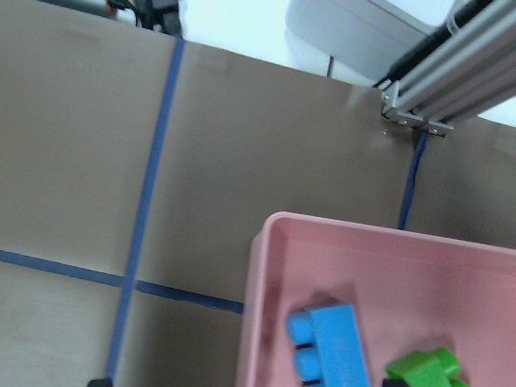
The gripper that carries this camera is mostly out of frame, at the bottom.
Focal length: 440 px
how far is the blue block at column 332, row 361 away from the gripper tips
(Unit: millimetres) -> 257 mm
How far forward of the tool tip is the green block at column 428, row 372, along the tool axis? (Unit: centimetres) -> 22.6 cm
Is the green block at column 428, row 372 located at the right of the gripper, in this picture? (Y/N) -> Y
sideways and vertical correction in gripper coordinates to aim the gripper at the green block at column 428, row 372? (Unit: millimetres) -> 177 mm right / 99 mm down
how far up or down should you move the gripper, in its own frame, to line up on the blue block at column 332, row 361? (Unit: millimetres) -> 87 mm down
